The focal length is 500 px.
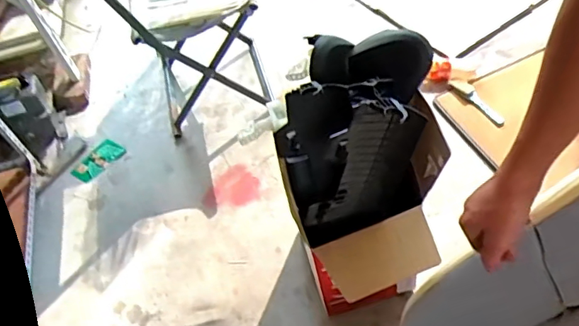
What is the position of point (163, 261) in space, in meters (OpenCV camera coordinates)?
(-0.318, 0.250, 1.274)

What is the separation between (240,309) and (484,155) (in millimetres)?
781

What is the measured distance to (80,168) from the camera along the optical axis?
1.403m

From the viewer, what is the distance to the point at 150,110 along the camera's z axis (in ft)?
4.957

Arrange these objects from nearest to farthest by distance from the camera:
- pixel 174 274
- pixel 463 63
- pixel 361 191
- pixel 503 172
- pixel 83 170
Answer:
1. pixel 503 172
2. pixel 361 191
3. pixel 174 274
4. pixel 83 170
5. pixel 463 63

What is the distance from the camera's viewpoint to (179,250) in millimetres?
1287

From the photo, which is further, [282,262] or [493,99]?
[493,99]

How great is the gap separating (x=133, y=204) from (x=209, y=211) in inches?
8.42

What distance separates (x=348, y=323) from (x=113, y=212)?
0.683m

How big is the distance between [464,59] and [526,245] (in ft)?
3.481

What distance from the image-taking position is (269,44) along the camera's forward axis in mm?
1785

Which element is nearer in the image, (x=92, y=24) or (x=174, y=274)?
(x=174, y=274)

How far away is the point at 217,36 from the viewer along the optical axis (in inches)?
50.82

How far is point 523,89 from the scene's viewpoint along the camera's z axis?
1538mm

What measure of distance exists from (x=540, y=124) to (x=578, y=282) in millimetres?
274

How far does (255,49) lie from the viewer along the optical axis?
66.61 inches

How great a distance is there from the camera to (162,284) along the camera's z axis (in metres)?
1.244

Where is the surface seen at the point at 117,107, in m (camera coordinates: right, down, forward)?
(-0.521, -0.169, 1.522)

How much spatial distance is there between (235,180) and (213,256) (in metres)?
0.240

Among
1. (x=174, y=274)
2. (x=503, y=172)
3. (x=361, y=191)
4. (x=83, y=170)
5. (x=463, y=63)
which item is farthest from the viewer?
(x=463, y=63)

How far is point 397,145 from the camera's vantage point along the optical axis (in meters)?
0.800

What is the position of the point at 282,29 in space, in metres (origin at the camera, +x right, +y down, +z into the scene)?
(-0.026, -0.485, 1.823)

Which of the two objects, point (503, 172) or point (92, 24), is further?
point (92, 24)
